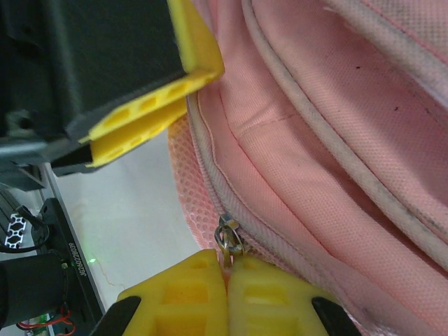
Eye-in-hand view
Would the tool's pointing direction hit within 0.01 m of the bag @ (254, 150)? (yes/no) No.
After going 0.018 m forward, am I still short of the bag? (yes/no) Yes.
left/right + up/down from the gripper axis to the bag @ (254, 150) Right: 0.012 m and up: 0.024 m.
